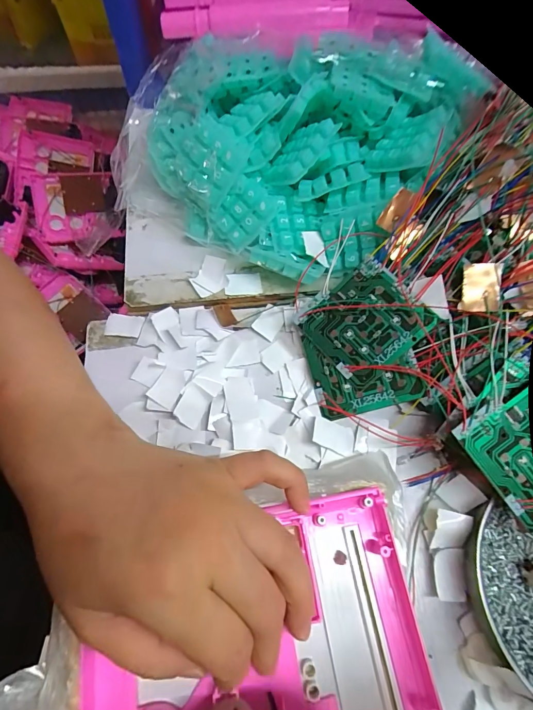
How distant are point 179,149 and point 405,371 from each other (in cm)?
24.7

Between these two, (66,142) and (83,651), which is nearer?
(83,651)

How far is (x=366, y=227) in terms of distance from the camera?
0.268 metres

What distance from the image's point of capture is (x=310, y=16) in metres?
0.321

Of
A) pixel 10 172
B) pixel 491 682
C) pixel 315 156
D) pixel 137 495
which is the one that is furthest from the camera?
pixel 10 172

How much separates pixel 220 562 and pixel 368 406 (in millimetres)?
146

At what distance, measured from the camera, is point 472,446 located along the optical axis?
0.212 metres

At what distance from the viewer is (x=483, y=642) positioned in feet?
0.681

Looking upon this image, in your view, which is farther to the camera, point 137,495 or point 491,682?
point 491,682

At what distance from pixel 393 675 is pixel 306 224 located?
29.3 centimetres

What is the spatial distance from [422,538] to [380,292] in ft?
0.546

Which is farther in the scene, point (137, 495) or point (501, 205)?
point (501, 205)

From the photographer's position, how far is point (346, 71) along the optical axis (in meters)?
0.267

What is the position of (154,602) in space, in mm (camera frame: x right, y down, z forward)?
(-41, 91, 131)

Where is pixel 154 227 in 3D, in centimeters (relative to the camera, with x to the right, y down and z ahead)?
(-9.9, -11.2, 31.3)

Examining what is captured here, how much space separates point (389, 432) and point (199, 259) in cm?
20.0

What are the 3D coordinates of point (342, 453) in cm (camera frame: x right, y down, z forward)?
(5.3, 6.8, 24.8)

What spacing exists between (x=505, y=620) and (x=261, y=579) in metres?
0.166

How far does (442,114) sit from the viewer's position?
268 millimetres

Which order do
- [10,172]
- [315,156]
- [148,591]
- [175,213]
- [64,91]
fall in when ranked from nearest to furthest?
[148,591]
[315,156]
[175,213]
[10,172]
[64,91]

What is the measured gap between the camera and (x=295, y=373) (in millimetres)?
274

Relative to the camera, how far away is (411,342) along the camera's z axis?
242 mm

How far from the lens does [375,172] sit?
27.8 cm
